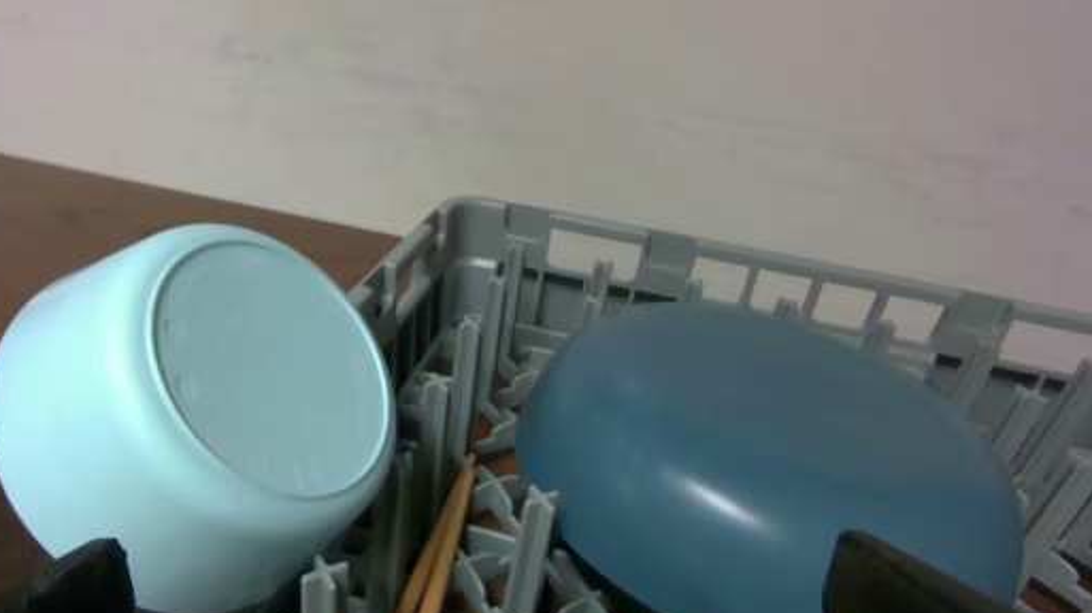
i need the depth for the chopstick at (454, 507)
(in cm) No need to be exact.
32 cm

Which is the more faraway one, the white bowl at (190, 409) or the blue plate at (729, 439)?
the blue plate

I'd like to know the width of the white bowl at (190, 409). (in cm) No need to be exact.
11 cm

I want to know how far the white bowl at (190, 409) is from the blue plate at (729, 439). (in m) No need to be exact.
0.17 m

